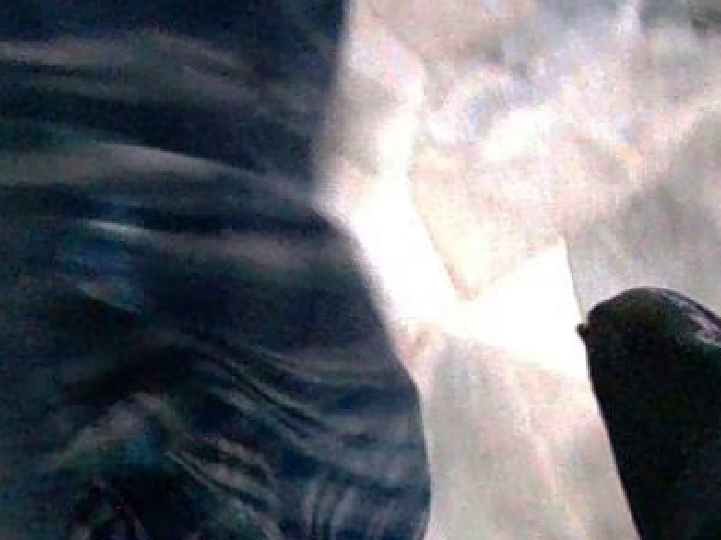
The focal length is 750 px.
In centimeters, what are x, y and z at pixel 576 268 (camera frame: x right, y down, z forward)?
(23.5, -0.2, 85.2)

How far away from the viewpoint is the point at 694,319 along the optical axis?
0.088 meters

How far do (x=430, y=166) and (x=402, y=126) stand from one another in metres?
0.067

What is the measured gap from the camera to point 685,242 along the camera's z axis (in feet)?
2.881

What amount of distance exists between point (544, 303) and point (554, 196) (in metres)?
0.140

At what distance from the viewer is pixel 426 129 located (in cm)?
92.8

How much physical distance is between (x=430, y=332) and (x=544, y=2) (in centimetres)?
52.4

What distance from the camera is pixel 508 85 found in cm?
97.2

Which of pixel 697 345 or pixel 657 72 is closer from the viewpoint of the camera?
pixel 697 345

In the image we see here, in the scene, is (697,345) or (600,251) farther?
(600,251)

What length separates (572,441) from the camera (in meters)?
0.764

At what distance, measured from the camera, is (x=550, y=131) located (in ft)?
3.083

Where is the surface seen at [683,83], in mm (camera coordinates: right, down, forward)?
(405, -235, 992)

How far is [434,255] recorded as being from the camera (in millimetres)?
846

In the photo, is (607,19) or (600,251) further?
(607,19)

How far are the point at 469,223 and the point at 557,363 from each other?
183 mm

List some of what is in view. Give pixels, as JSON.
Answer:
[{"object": "cloth", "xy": [72, 308]}]

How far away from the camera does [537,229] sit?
0.872 m
